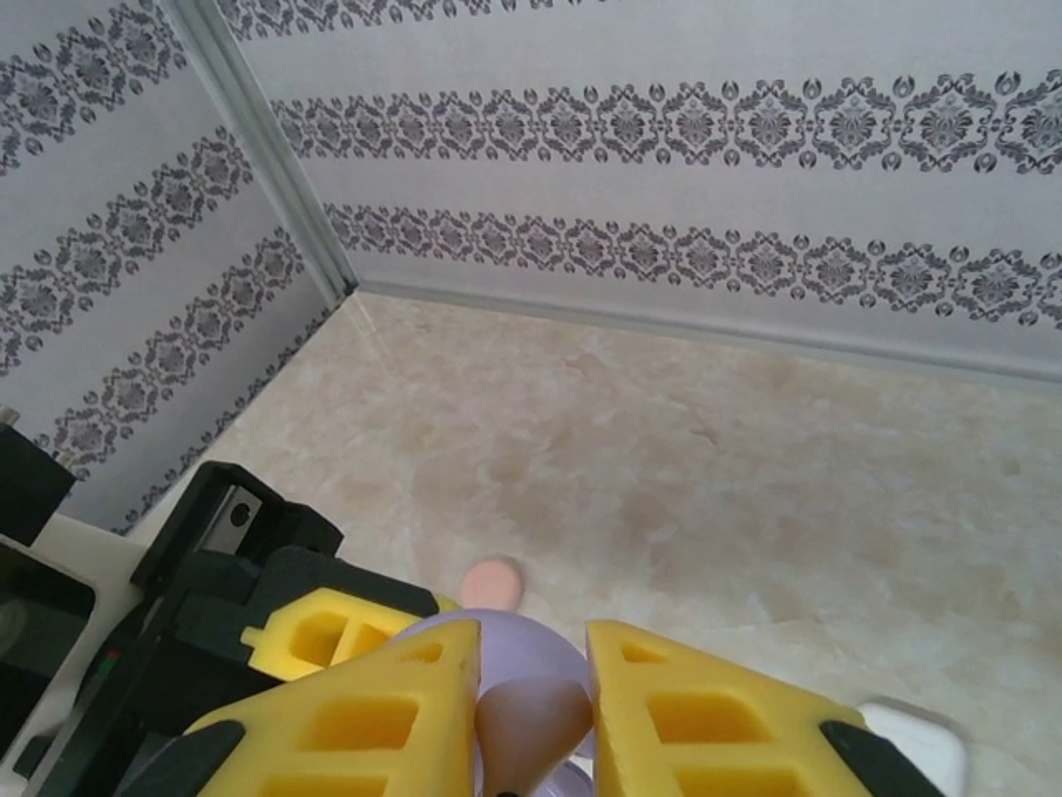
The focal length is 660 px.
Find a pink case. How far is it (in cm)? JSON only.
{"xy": [493, 581], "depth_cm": 51.0}
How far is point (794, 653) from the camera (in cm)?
43.4
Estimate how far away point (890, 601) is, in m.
0.442
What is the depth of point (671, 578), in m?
0.491
